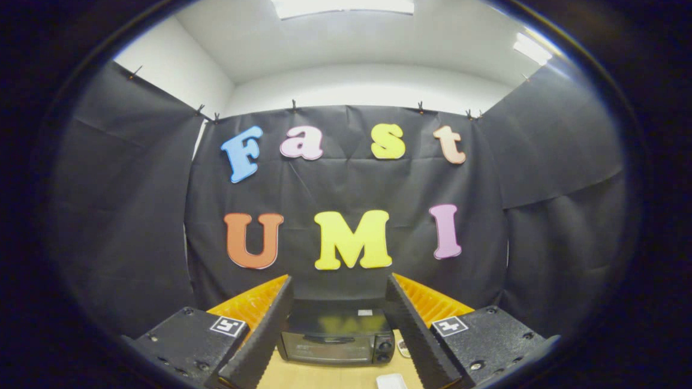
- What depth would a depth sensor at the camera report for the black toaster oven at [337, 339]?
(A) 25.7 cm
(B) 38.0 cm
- B
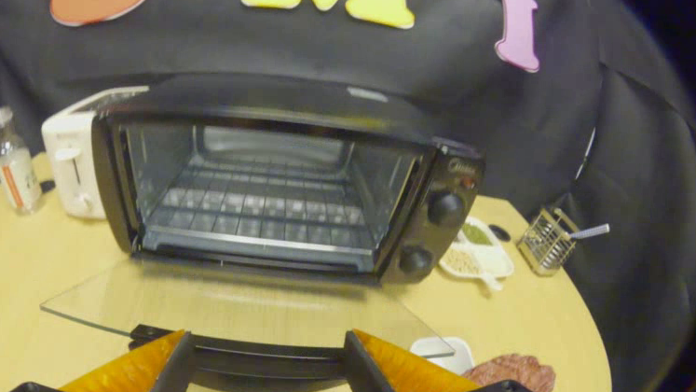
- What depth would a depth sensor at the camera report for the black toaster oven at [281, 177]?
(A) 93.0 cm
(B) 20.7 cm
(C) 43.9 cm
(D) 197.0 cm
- C
